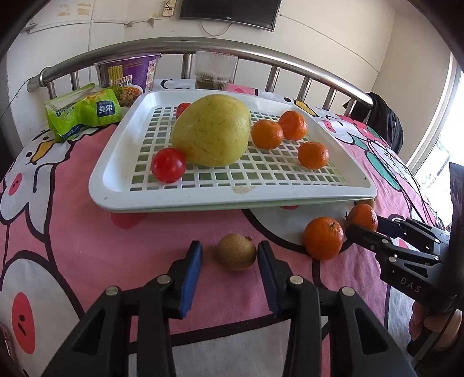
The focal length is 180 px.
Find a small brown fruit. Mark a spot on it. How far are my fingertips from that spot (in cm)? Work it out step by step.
Where the fingertips would meet: pixel (229, 246), depth ≈ 13.1 cm
Small brown fruit: pixel (235, 251), depth ≈ 11.2 cm
Forward = object depth - fingertip depth = 11.2 - 13.1 = -1.9 cm
Right of the fingertips ≈ 0.4 cm
Down from the fingertips ≈ -0.2 cm
Total distance = √(forward² + right² + down²) = √((-1.9)² + 0.4² + (-0.2)²) = 2.0 cm
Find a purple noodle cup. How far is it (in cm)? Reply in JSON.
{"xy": [127, 77], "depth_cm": 20.9}
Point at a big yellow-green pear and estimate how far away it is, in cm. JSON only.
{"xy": [211, 130], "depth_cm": 12.7}
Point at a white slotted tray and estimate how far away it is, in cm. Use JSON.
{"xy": [186, 199], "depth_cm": 11.0}
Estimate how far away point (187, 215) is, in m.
0.144
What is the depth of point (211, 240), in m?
0.135
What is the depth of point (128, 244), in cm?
11.6
